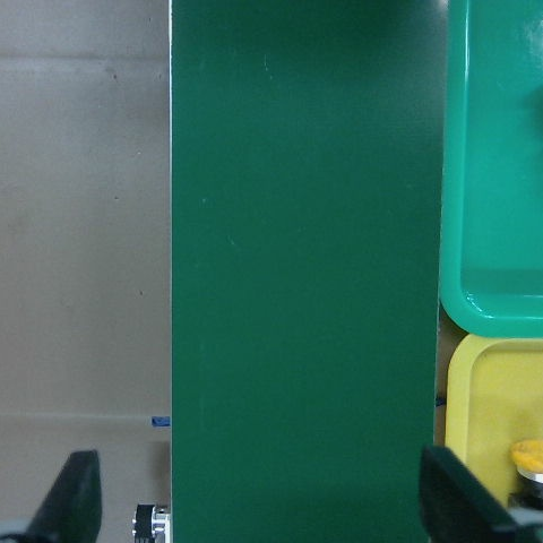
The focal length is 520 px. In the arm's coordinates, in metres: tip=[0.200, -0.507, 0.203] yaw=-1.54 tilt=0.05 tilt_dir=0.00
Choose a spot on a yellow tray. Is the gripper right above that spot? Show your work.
Yellow tray: at (511, 387)
Spot straight below the gripper: (240, 367)
Offset right in the image ≈ 0.191 m
Offset up in the image ≈ -0.033 m
Image right, in the arm's axes = (cos(yaw), sin(yaw)) = (cos(-1.54), sin(-1.54)) = (0.031, -1.000)
Image up, in the arm's axes = (-sin(yaw), cos(yaw)) = (1.000, 0.031)
Move = offset right × image right + offset up × image up = 0.191 × (0.031, -1.000) + (-0.033) × (1.000, 0.031) = (-0.027, -0.192) m
Target = tip + move = (0.200, -0.507) + (-0.027, -0.192) = (0.173, -0.699) m
Distance to move = √((-0.027)² + (-0.192)²) = 0.194 m
Lined up (within 0.02 m)? 0.194 ≥ 0.02, so no
